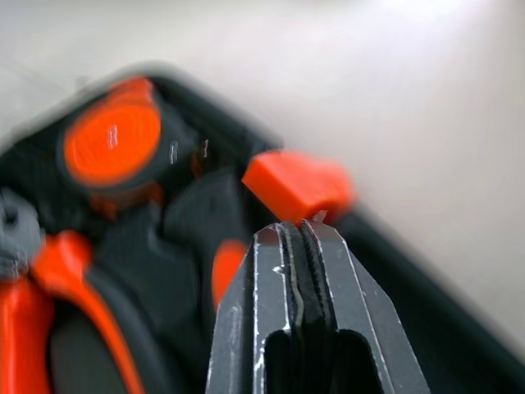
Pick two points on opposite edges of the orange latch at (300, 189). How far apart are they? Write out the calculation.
True size ~ 3.7 cm
Opposite edges: (245, 175), (351, 203)
Size in the image = sqrt((351 - 245)**2 + (203 - 175)**2) = 110 px
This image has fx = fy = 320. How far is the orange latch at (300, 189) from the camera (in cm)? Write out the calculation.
Distance from the camera = focal length * true size / size in the image = 320 * 3.7 / 110 = 10.8 cm
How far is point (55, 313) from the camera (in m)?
0.133
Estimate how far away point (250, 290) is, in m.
0.063
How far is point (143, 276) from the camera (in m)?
0.122
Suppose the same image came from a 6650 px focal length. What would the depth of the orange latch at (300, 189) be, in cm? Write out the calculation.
Distance from the camera = focal length * true size / size in the image = 6650 * 3.7 / 110 = 223.7 cm
